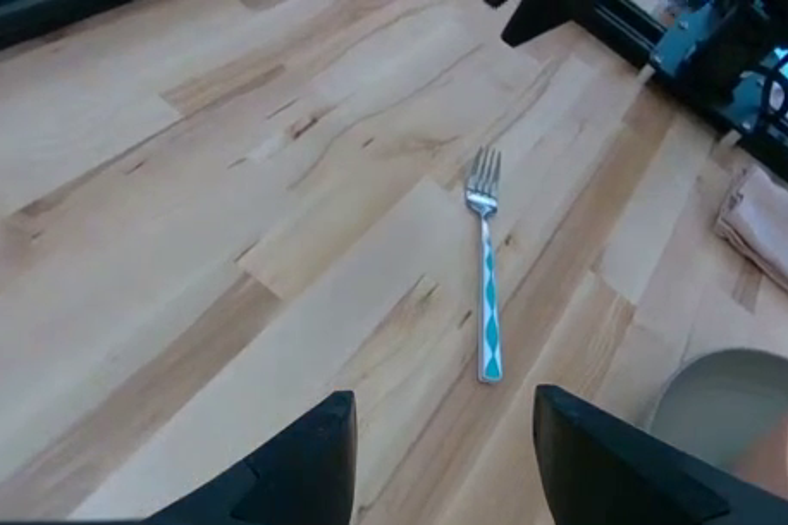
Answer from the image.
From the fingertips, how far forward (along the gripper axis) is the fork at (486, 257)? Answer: 10.2 in ahead.
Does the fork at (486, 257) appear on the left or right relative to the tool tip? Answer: Going by the photo, right.
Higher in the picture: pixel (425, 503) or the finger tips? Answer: In the picture, the finger tips appear higher than pixel (425, 503).
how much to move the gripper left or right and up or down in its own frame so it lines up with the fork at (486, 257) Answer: Move the gripper 2.0 in right and 1.3 in down.
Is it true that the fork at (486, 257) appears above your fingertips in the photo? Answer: Yes.
